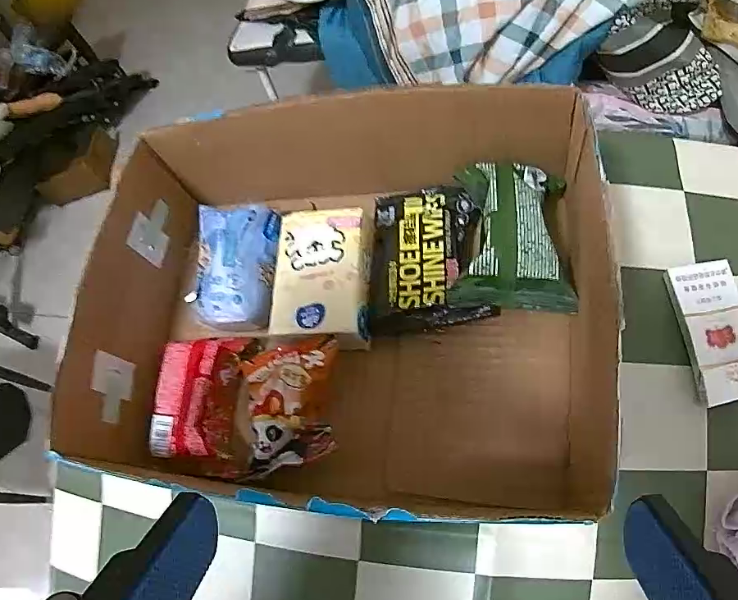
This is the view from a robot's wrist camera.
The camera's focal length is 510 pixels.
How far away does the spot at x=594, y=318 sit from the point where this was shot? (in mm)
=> 260 millimeters
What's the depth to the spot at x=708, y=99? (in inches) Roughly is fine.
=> 30 inches
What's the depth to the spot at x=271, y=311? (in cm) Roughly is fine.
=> 35 centimeters
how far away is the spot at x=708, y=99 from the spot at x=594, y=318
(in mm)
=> 819 millimeters
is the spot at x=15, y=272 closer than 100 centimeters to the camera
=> no
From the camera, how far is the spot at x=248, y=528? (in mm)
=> 339 millimeters
